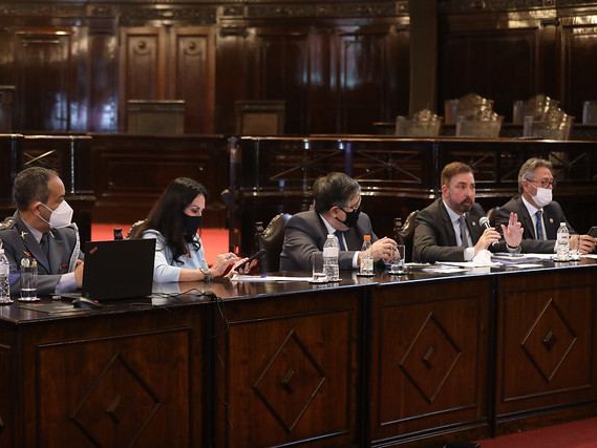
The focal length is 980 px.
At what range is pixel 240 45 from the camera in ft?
46.5

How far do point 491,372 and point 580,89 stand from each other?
9299mm

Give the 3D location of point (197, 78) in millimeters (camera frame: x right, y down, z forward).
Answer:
(-1477, -2138, 14315)

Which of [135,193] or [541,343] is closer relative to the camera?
[541,343]

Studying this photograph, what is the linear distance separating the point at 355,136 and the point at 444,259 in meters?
5.15

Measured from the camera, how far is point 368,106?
14229 millimetres

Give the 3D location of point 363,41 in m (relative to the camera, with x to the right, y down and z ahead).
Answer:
(0.94, -2.63, 14.13)

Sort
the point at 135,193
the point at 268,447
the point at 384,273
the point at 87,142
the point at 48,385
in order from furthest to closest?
the point at 135,193 > the point at 87,142 > the point at 384,273 > the point at 268,447 > the point at 48,385

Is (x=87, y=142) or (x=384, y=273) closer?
(x=384, y=273)

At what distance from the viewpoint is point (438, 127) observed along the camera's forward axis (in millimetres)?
11574

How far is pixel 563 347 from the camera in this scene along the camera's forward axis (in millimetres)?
5065

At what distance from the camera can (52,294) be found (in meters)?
3.94

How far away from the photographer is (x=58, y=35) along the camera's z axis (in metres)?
14.0

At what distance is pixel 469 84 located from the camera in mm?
13946

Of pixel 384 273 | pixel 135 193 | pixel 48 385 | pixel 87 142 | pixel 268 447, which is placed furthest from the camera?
pixel 135 193

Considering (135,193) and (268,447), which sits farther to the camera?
(135,193)

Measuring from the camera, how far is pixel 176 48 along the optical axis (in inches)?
562

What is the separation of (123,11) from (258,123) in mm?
2914

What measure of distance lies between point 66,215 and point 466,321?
1.93 m

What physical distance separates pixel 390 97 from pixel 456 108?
5.27 feet

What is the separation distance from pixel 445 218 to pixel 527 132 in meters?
5.19

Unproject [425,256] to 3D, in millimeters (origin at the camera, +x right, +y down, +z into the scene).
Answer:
(689, 177, 5320)

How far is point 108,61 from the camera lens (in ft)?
46.6
